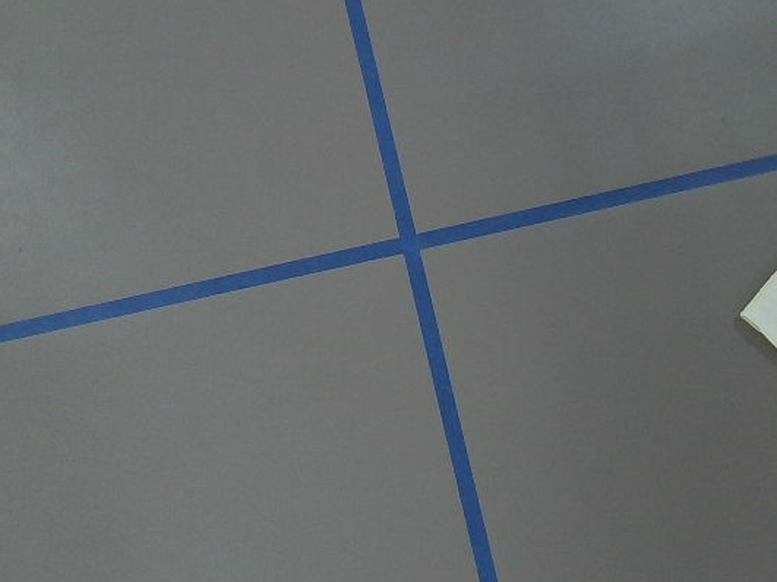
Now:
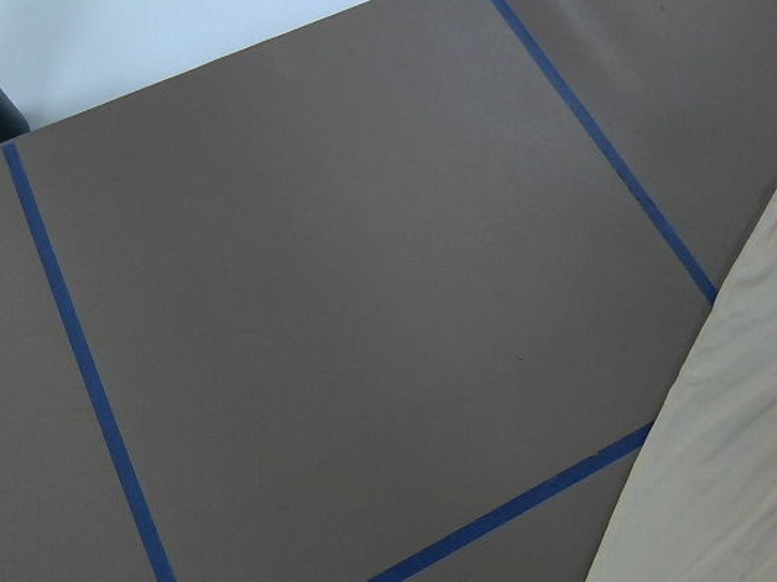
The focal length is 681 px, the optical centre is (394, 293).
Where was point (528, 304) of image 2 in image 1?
out of view
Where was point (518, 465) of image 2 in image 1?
[757, 133]
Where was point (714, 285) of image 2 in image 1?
out of view
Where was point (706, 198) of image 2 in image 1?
out of view
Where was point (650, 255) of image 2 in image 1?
out of view
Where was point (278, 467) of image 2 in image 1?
[514, 73]
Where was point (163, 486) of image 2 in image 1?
[398, 63]
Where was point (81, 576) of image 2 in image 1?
[308, 125]
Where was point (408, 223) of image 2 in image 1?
out of view
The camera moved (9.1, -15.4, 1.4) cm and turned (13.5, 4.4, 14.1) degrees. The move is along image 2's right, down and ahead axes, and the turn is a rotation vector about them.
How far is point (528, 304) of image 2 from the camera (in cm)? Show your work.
In image 1: out of view, so can't triangulate
Depth by eye ~ 47.2 cm
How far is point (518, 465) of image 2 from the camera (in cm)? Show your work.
In image 1: (757, 133)
Lens distortion: small
Without the rotation = (757, 133) rotated by (-13.5, -4.4, -14.1) degrees = (653, 227)
Shift in y = 227 - 465 = -238 px
Pixels from centre = 227 - 293 = -66 px
Depth = (focal length * move down - pixels from centre * move ahead) / shift = (681 * (-15.4) - (-66) * 1.4) / (-238) = (-10487.4 - (-92.4)) / (-238) = -10395 / (-238) = 43.7 cm
